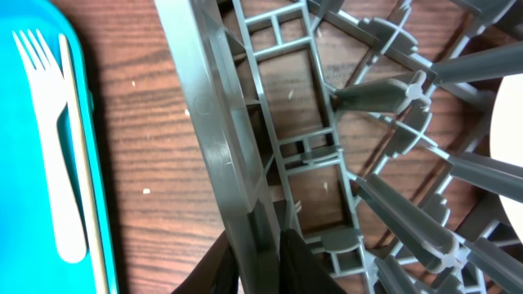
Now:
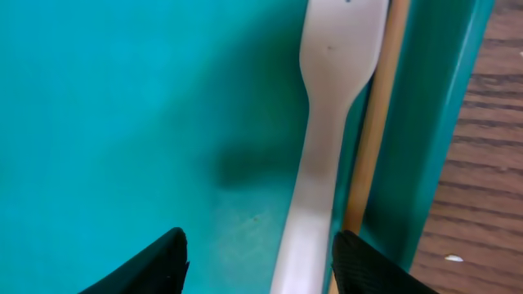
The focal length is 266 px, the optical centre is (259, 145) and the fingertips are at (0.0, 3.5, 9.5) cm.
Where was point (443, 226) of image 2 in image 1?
[136, 174]
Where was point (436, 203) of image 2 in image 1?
[128, 162]
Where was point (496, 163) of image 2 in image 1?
[144, 135]
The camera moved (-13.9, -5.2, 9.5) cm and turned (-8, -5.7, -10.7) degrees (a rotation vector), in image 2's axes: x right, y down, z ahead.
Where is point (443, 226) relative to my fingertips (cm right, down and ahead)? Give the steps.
Same point in image 1: (136, 174)
Lens distortion: small
Without the rotation = (136, 174) rotated by (8, 5.7, 10.7) degrees = (167, 117)
Disparity in x = 167 - 443 = -276 px
Pixels from centre = 167 - 259 = -92 px
Depth = (focal length * move right - pixels from centre * move ahead) / disparity = (266 * (-13.9) - (-92) * 9.5) / (-276) = (-3697.4 - (-874)) / (-276) = -2823.4 / (-276) = 10.2 cm
Right of the camera = (x - centre x) * depth / focal length = (443 - 259) * 10.2 / 266 = 7.1 cm
Down from the camera = (y - centre y) * depth / focal length = (226 - 145) * 10.2 / 266 = 3.1 cm
Offset = (right, down, depth) - fingertips = (7.1, 3.1, 10.2) - (0.0, 3.5, 9.5) = (7.1, -0.4, 0.7) cm
Would the fingertips close on that exact spot? no
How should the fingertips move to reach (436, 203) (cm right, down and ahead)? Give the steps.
Same point in image 1: (128, 162)
Lens distortion: small
Without the rotation = (128, 162) rotated by (8, 5.7, 10.7) degrees = (161, 104)
Disparity in x = 161 - 436 = -275 px
Pixels from centre = 161 - 259 = -98 px
Depth = (focal length * move right - pixels from centre * move ahead) / disparity = (266 * (-13.9) - (-98) * 9.5) / (-275) = (-3697.4 - (-931)) / (-275) = -2766.4 / (-275) = 10.1 cm
Right of the camera = (x - centre x) * depth / focal length = (436 - 259) * 10.1 / 266 = 6.7 cm
Down from the camera = (y - centre y) * depth / focal length = (203 - 145) * 10.1 / 266 = 2.2 cm
Offset = (right, down, depth) - fingertips = (6.7, 2.2, 10.1) - (0.0, 3.5, 9.5) = (6.7, -1.3, 0.6) cm
Would the fingertips close on that exact spot? no
